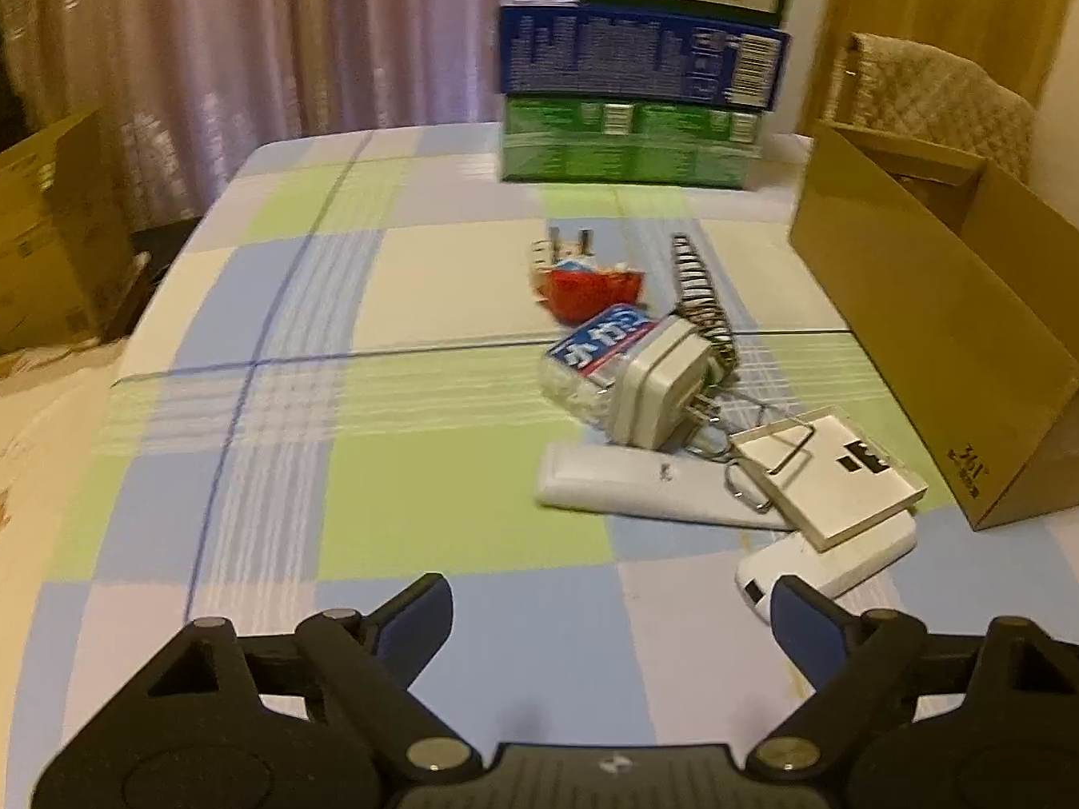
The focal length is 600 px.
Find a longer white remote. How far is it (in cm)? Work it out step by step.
Location: (621, 480)
Edges: (539, 472), (762, 494)
Span in the image = √((762 − 539)² + (494 − 472)²) = 224 px
Actual span ≈ 12.0 cm
Depth = focal length × actual span / span in the image = 600 × 12.0 / 224 = 32.1 cm
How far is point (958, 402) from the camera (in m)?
0.329
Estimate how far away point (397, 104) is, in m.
1.286
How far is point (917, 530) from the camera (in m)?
0.323
